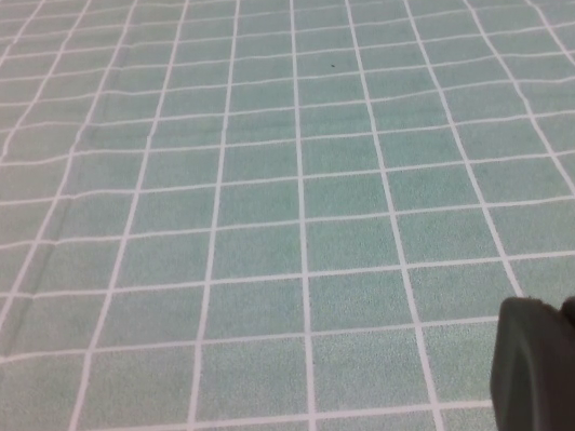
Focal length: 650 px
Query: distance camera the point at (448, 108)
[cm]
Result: 42.4
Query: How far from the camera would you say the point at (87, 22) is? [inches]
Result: 23.6
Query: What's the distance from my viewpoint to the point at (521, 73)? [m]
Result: 0.447
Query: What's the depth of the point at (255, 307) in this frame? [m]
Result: 0.310
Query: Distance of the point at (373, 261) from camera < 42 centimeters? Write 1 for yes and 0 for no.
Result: 1
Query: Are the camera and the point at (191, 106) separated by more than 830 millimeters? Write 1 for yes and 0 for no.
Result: 0
